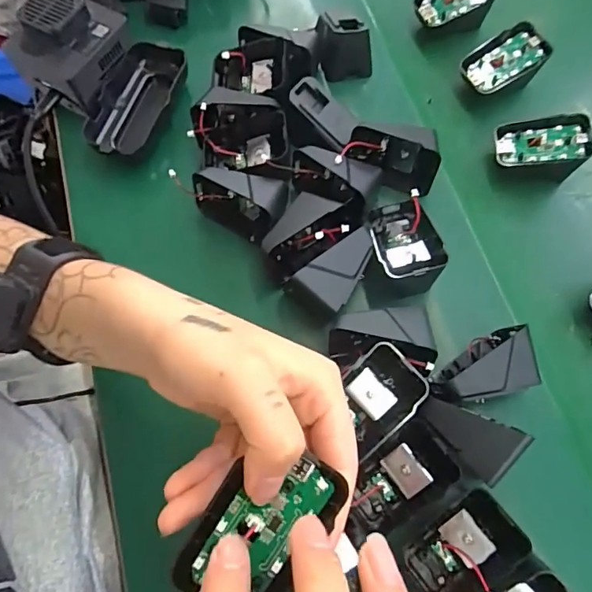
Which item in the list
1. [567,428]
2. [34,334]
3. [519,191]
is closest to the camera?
[34,334]

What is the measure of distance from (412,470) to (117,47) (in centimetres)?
39.6

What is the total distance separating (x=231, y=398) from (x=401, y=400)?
0.456ft

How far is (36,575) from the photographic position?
27.0 centimetres

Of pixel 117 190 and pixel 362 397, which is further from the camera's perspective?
pixel 117 190

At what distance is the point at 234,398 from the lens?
0.572 feet

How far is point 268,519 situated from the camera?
18.3 centimetres

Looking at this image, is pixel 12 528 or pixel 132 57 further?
pixel 132 57

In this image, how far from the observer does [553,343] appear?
341mm

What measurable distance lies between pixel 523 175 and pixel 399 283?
0.488ft

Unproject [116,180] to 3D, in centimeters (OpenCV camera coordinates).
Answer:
(-14.8, -9.5, 40.1)

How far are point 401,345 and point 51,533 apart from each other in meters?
0.240

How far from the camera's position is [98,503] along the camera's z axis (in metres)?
0.321

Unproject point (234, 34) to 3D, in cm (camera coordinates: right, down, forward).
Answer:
(-5.6, -24.0, 44.2)

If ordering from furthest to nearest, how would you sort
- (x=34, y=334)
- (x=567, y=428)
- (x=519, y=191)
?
(x=519, y=191), (x=567, y=428), (x=34, y=334)

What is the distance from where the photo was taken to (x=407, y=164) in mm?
369

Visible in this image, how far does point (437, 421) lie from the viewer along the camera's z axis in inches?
10.62

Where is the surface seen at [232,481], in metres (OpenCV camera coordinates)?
(-0.024, 0.073, 0.182)

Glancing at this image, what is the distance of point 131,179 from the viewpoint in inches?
15.66

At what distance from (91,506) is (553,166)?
427mm

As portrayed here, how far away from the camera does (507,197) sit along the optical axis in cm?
37.9

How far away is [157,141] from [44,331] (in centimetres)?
20.1

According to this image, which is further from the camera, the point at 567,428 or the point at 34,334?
the point at 567,428
